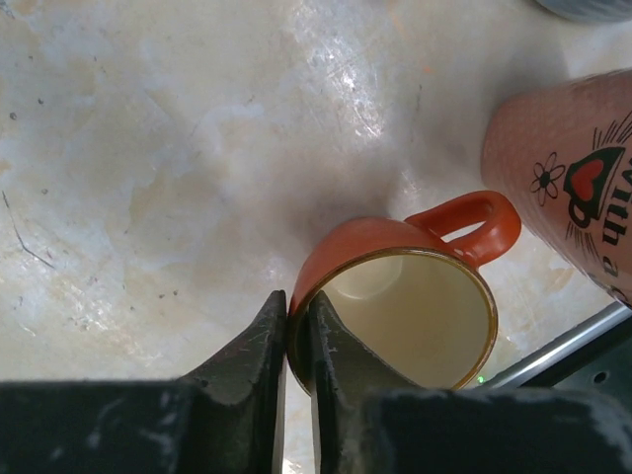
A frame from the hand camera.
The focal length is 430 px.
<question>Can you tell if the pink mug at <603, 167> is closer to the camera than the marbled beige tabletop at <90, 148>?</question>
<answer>Yes</answer>
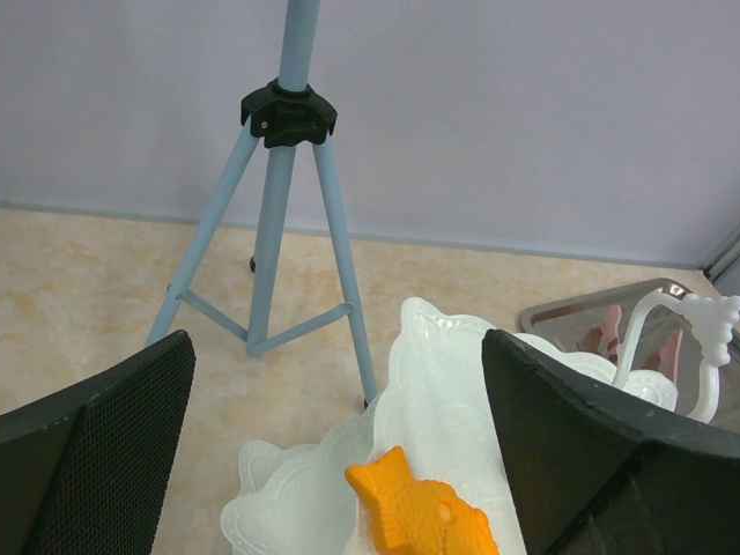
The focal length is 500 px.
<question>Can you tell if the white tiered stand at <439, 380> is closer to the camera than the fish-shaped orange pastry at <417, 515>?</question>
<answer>No</answer>
